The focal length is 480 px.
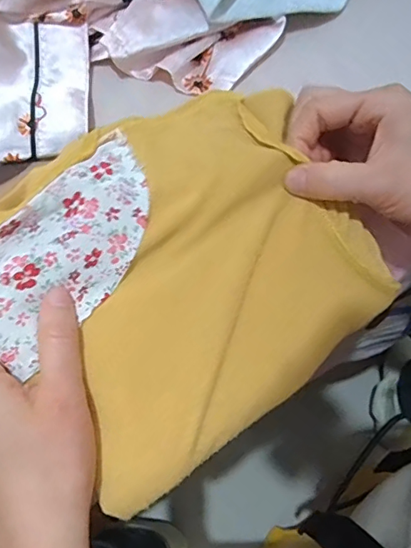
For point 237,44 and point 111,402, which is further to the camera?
point 237,44

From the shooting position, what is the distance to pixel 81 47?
344 millimetres

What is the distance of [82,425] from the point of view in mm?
234

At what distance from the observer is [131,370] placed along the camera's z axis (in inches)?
10.14

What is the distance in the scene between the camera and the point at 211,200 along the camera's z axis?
277 mm

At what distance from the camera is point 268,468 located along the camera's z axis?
0.74 meters

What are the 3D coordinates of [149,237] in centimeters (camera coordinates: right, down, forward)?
(-3.2, -2.0, 26.6)

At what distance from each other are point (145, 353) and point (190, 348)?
0.03 metres

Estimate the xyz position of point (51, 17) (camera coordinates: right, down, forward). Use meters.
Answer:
(-0.110, -0.182, 0.337)

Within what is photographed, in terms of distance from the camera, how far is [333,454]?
756 mm

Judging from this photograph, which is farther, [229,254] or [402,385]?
[402,385]

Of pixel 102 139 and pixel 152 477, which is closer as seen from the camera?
pixel 152 477

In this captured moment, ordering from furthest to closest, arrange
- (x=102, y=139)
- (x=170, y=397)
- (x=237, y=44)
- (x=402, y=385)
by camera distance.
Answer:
(x=402, y=385), (x=237, y=44), (x=102, y=139), (x=170, y=397)

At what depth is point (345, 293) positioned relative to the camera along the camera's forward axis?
11.65 inches

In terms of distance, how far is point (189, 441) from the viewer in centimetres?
25.7

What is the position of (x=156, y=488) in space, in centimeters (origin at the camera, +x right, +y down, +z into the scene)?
(-2.7, 11.7, 25.6)

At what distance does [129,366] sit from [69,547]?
0.09 meters

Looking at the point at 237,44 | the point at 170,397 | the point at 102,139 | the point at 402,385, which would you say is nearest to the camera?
the point at 170,397

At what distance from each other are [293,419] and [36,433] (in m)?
0.61

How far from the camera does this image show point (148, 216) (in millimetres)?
269

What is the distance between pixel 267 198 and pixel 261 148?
1.18 inches

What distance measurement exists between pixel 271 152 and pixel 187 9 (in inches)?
5.45

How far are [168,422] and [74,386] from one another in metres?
0.06
